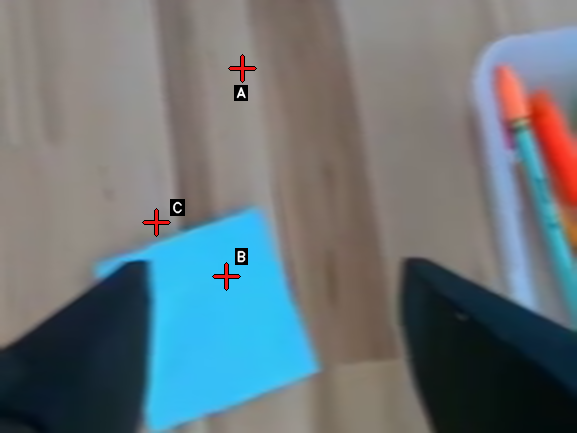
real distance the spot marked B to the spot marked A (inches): 3.8
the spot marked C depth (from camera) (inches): 11.5
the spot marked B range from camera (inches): 11.3
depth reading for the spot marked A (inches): 11.8
